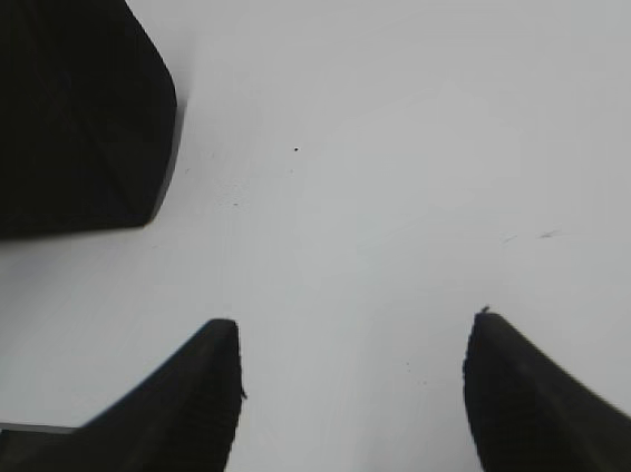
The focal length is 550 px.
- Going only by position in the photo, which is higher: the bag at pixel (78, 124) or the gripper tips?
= the bag at pixel (78, 124)
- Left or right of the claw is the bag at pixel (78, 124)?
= left
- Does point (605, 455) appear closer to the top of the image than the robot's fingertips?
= no
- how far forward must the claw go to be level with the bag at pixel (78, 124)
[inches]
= 10.2
